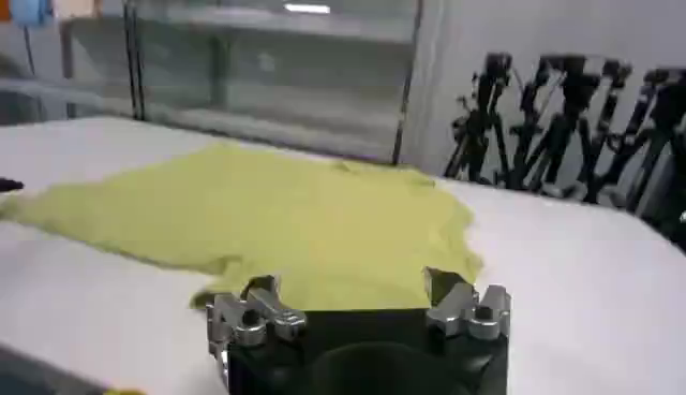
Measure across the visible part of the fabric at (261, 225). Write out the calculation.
Actual span ≈ 53.0 cm
Opposite edges: (42, 194), (476, 257)
Span in the image = √((476 - 42)² + (257 - 194)²) = 439 px
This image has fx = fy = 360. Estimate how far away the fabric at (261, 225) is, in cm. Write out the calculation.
Depth = focal length · actual span / span in the image = 360 · 53.0 / 439 = 43.5 cm
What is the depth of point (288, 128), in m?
1.244
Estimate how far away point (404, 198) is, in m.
0.547
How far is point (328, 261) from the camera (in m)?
0.359
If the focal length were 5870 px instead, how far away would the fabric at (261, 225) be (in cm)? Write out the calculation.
Depth = focal length · actual span / span in the image = 5870 · 53.0 / 439 = 708.7 cm
